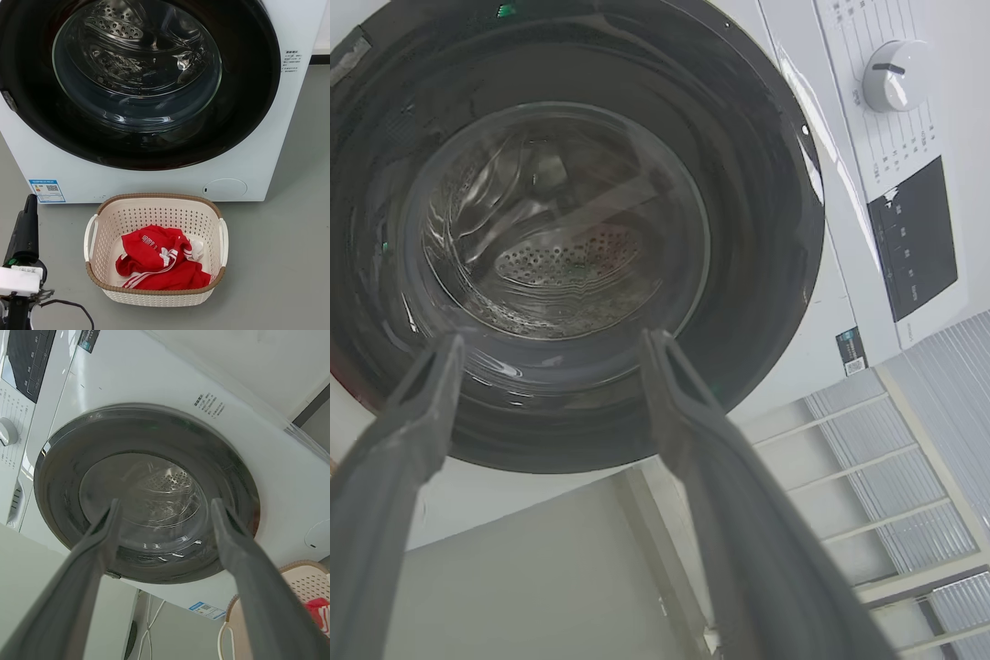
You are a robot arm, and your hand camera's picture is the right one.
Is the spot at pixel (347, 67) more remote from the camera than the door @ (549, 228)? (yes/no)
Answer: No
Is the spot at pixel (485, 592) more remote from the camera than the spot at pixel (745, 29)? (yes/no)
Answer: Yes
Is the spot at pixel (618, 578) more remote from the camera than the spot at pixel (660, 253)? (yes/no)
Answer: Yes
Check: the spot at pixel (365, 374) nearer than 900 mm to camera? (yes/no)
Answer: Yes
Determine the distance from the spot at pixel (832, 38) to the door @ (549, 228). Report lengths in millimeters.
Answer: approx 298 mm
